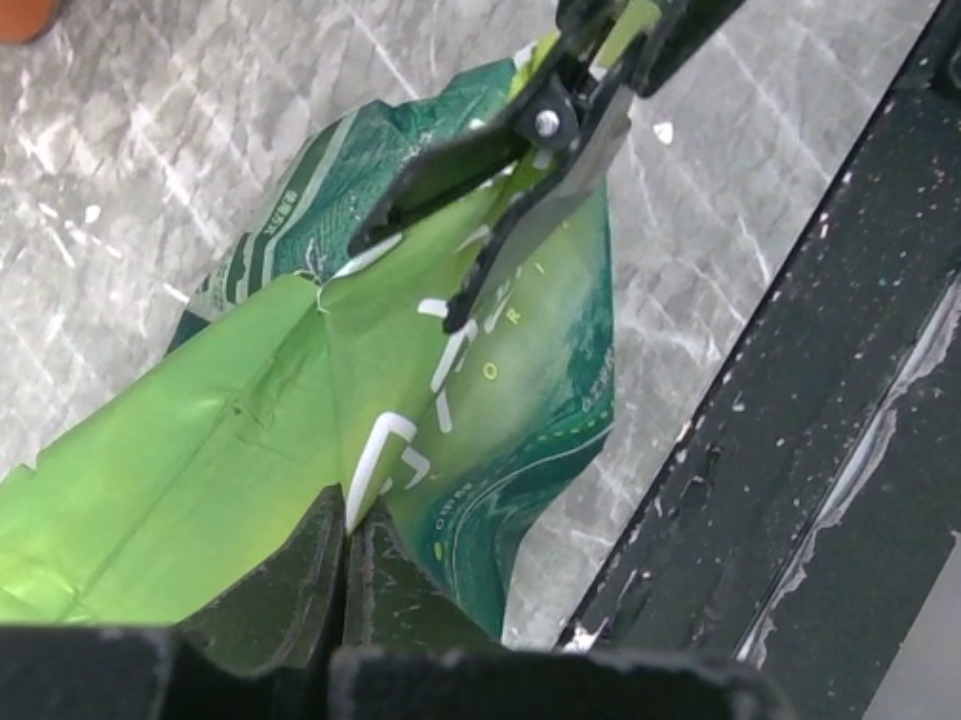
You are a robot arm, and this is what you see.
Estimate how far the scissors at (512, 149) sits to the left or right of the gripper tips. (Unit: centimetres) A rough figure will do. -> right: 3
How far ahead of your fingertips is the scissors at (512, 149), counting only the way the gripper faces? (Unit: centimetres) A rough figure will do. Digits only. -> 5
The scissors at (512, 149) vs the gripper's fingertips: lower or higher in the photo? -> higher
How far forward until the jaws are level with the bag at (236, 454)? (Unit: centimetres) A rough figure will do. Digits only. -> 2
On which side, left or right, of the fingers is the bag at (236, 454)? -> left
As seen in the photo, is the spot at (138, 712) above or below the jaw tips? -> below
